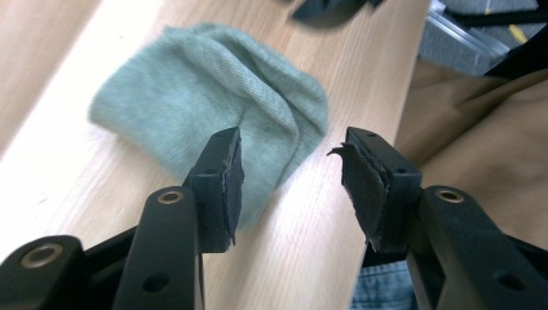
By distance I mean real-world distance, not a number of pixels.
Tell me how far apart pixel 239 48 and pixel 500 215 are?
0.709ft

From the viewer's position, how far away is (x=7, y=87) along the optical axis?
123mm

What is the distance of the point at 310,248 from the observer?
5.82 inches

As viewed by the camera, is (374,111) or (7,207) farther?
(374,111)

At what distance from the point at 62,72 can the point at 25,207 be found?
0.062m

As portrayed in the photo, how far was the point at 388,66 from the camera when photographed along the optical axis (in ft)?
0.595

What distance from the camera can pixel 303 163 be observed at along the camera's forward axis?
0.154 meters

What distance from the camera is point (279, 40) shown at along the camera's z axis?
0.534 feet

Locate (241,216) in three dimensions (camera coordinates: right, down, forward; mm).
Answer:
(-16, 29, 133)

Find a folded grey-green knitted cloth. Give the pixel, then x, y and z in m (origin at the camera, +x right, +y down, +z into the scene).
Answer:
[213,110], at (-0.027, -0.020, 0.127)

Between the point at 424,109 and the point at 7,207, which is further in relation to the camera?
the point at 424,109

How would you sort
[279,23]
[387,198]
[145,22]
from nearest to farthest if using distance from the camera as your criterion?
[387,198] → [145,22] → [279,23]

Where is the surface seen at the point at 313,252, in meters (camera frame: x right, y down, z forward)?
(0.021, 0.051, 0.148)

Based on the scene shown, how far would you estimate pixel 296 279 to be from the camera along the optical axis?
0.143 m

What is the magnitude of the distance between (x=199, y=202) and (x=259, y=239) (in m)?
0.072

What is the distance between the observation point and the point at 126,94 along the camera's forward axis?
114mm

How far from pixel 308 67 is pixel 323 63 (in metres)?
0.011

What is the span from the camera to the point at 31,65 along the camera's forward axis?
0.415 feet
